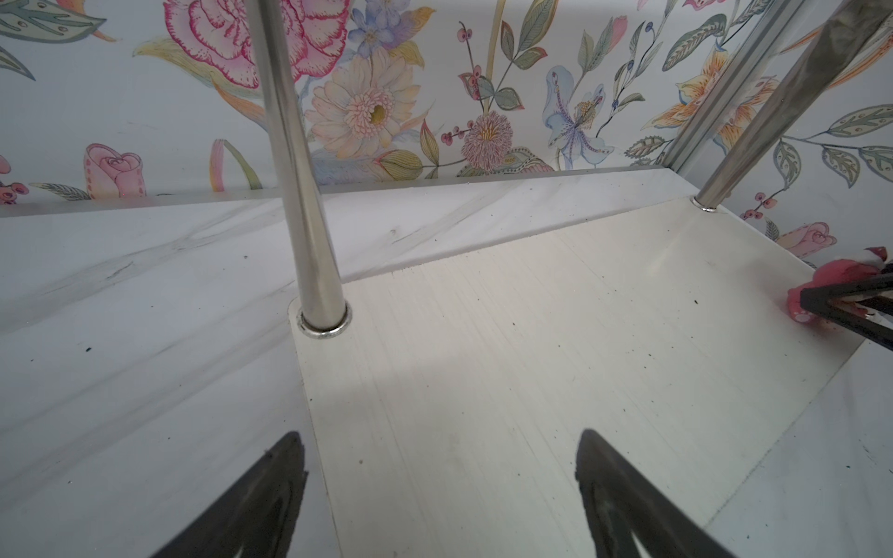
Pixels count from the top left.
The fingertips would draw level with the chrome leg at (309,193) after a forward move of 70 millimeters.
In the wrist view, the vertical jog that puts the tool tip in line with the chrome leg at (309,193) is 56 millimeters up.
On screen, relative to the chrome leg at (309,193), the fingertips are lower.
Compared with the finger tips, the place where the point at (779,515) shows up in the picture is lower.
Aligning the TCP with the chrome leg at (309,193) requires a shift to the left.
